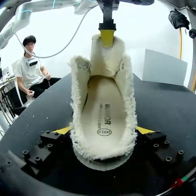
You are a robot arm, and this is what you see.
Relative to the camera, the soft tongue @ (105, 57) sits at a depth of 14 centimeters.
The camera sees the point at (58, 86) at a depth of 29 centimeters.
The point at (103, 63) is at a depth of 15 centimeters.
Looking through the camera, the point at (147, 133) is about 7 centimeters away.
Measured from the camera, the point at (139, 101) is 19 centimeters away.
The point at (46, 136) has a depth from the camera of 7 centimeters.
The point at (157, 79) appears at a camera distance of 31 centimeters.
